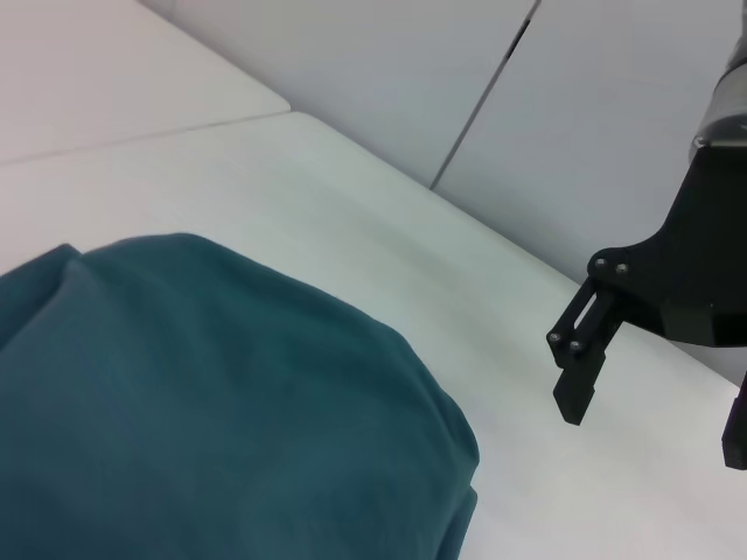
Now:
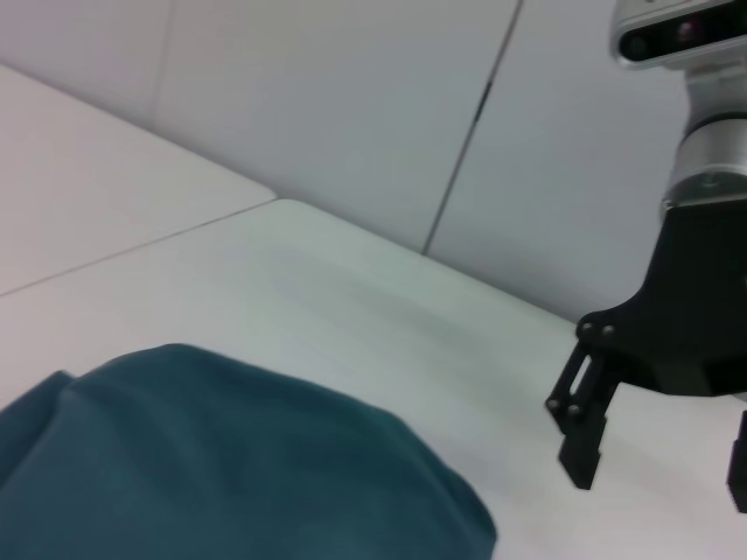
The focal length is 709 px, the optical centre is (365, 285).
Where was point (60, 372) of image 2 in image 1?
[66, 245]
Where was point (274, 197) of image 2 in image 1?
[289, 109]
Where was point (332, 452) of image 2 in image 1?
[333, 358]
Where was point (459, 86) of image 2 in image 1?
[494, 20]
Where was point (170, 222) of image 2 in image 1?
[183, 116]
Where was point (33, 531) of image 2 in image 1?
[40, 387]
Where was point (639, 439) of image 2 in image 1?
[617, 395]
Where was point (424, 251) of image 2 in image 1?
[432, 187]
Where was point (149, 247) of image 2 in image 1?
[161, 139]
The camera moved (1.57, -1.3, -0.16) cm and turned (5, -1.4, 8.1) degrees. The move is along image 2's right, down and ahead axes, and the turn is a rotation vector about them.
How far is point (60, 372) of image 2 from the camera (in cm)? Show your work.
Match in image 1: (66, 245)
Lens distortion: small
With the camera's turn undone = (66, 245) rotated by (-5, 1.4, -8.1) degrees = (87, 348)
Disparity in x = 87 - 60 = 27 px
Pixels from centre = 87 - 365 = -278 px
Depth = (focal length * move right - pixels from centre * move ahead) / disparity = (709 * 1.57 - (-278) * (-0.16)) / 27 = (1113.13 - 44.48) / 27 = 1068.65 / 27 = 39.6 cm
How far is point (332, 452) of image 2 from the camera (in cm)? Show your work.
Match in image 1: (333, 358)
Lens distortion: small
With the camera's turn undone = (333, 358) rotated by (-5, 1.4, -8.1) degrees = (365, 424)
Disparity in x = 365 - 332 = 33 px
Pixels from centre = 365 - 365 = 0 px
Depth = (focal length * move right - pixels from centre * move ahead) / disparity = (709 * 1.57 - 0 * (-0.16)) / 33 = (1113.13 - 0) / 33 = 1113.13 / 33 = 33.7 cm
